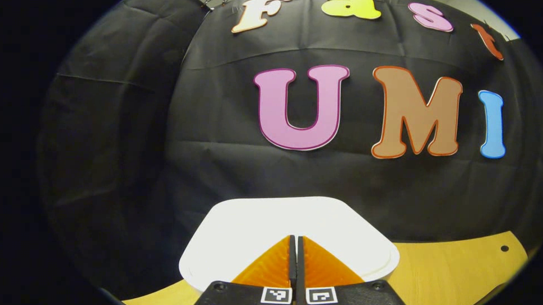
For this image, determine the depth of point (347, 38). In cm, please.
Roughly 42.4 centimeters from the viewpoint.
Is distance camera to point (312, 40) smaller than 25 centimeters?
nope
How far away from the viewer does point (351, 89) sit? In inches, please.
Roughly 17.5 inches from the viewpoint.
